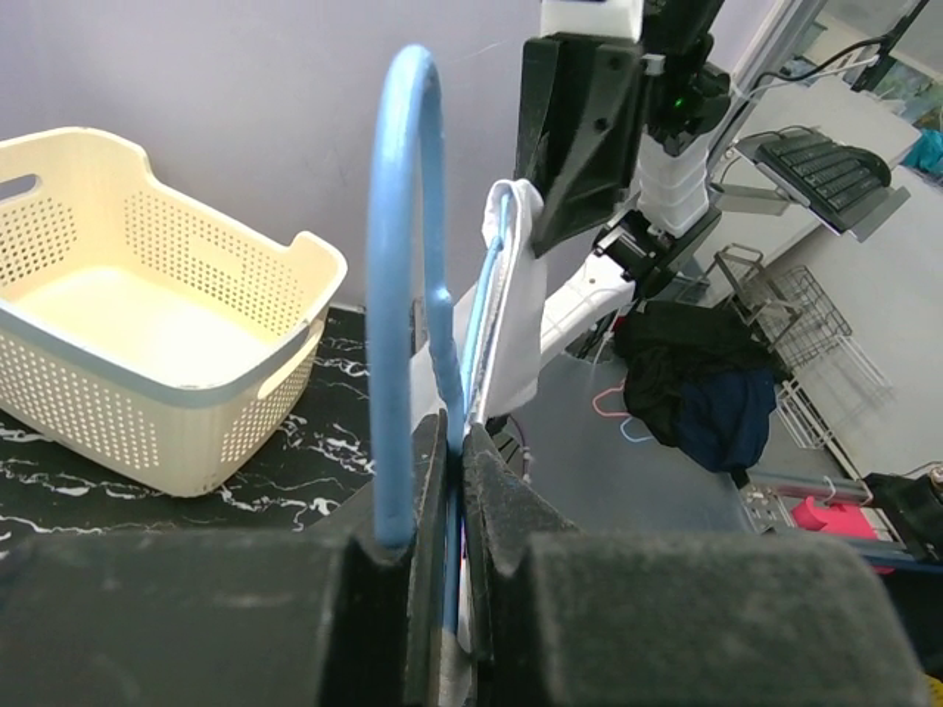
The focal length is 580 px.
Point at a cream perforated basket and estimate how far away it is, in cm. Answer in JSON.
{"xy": [162, 327], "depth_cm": 71.9}
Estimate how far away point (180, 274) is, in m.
0.74
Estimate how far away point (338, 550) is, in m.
0.04
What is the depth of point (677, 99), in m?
0.43
